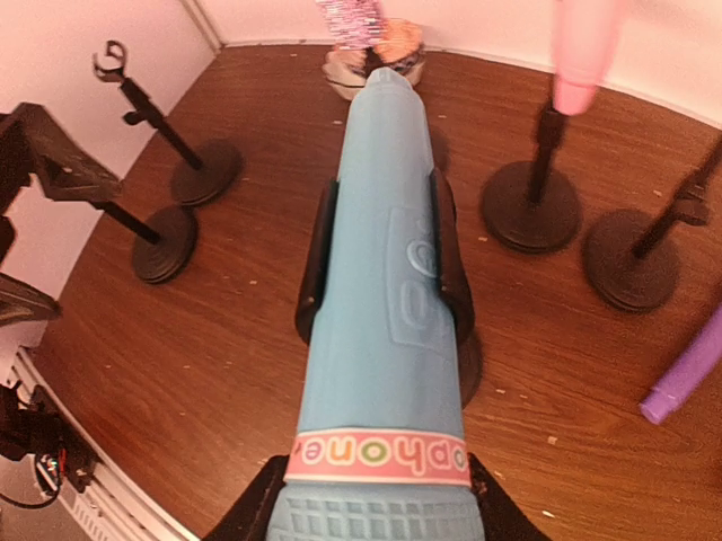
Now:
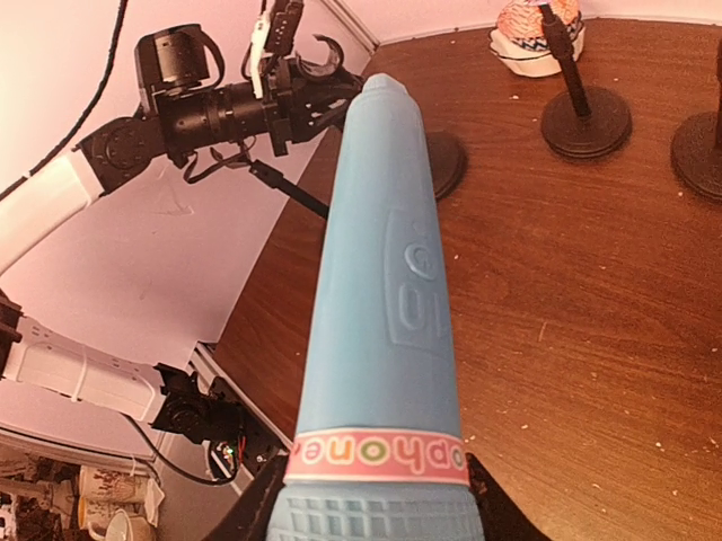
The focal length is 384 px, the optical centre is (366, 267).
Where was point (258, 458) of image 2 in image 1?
[78, 471]
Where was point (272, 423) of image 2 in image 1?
[90, 436]
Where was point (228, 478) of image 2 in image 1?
[55, 491]
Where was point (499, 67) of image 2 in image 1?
[328, 89]
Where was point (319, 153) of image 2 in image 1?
[146, 153]
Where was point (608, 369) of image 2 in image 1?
hidden
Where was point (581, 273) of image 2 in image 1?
hidden
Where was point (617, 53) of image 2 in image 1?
[451, 90]
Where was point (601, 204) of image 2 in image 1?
hidden
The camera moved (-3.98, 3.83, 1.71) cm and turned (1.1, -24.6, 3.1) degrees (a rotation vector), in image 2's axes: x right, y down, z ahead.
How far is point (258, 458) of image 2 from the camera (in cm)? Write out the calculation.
Same point in image 1: (78, 471)
Lens distortion: too large to triangulate
Depth by eye ≈ 45.5 cm
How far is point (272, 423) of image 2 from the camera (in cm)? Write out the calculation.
Same point in image 1: (90, 436)
Lens distortion: too large to triangulate
Depth by eye ≈ 48.4 cm
